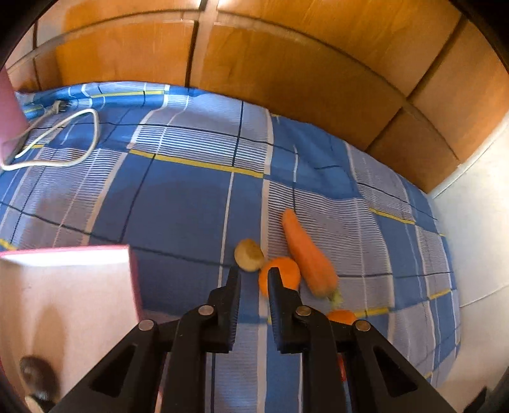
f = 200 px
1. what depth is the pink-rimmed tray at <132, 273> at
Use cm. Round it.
The depth is 11 centimeters.
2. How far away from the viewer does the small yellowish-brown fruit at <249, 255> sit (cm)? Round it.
Maybe 16 centimeters.
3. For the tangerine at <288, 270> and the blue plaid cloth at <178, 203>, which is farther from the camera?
The blue plaid cloth, by depth.
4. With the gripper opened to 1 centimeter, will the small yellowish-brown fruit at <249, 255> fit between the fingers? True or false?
False.
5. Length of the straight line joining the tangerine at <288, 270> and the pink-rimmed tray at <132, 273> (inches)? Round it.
Somewhere around 5 inches.
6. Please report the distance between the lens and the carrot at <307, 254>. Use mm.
177 millimeters, roughly.
